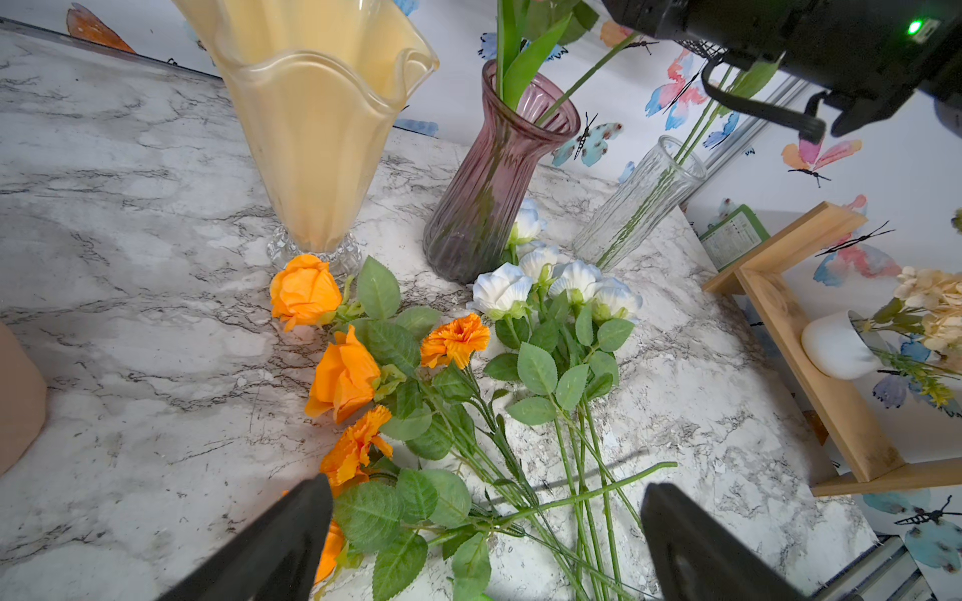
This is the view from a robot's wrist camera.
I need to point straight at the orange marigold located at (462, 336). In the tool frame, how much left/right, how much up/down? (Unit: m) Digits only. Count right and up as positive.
[-0.021, -0.073]
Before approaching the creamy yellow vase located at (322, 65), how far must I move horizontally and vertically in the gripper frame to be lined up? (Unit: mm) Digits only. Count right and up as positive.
[-87, 114]
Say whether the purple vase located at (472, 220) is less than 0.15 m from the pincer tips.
Nope
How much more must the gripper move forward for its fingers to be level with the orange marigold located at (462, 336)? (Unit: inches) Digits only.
7.8
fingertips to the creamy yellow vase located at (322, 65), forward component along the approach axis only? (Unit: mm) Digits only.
151
